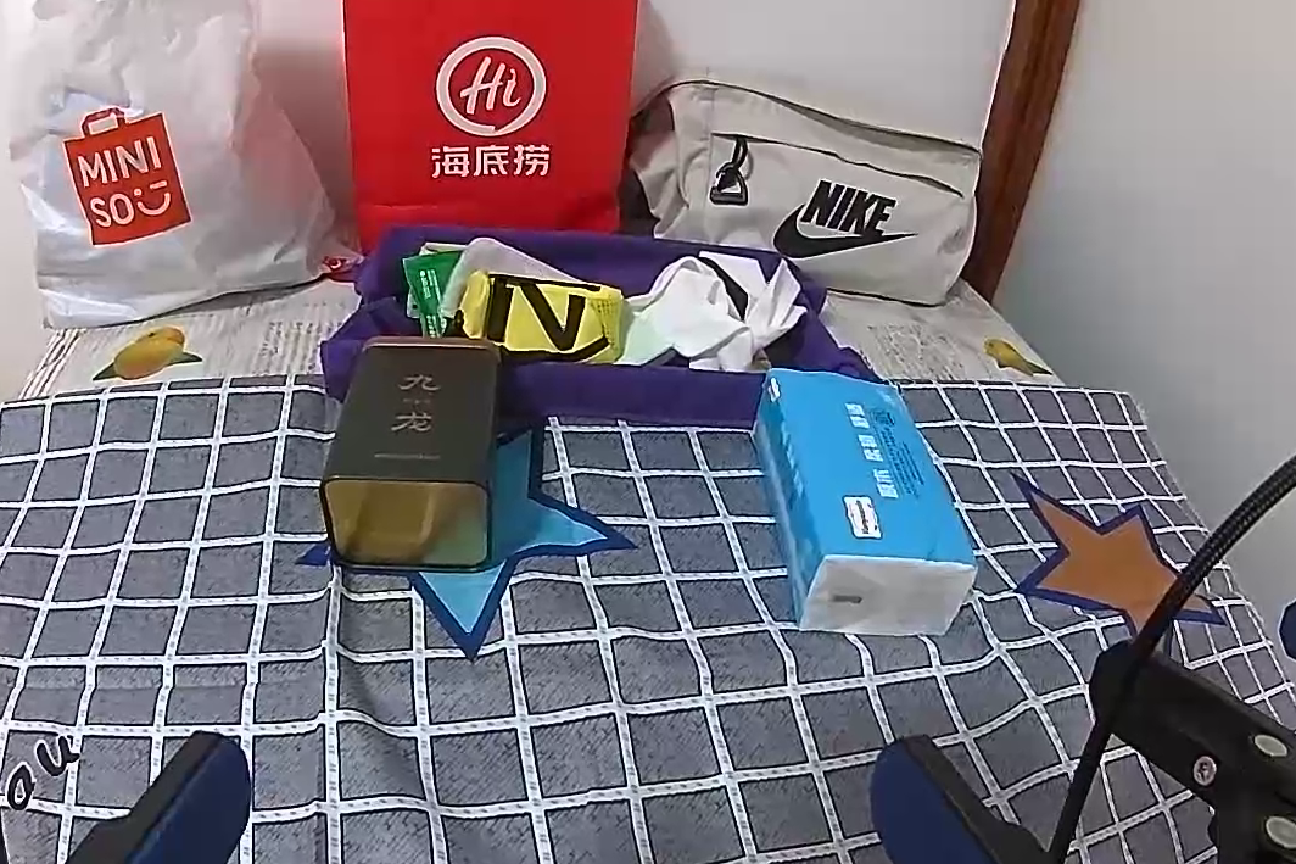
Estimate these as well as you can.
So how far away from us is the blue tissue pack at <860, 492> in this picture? 34.6 centimeters.
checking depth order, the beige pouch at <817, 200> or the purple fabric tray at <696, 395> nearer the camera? The purple fabric tray.
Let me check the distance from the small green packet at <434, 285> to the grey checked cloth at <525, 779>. 35.7 centimeters.
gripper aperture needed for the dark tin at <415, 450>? 7.8 centimeters.
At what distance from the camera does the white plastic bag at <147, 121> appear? 39.2 centimeters.
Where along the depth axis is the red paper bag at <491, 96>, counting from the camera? 51.3 centimeters.
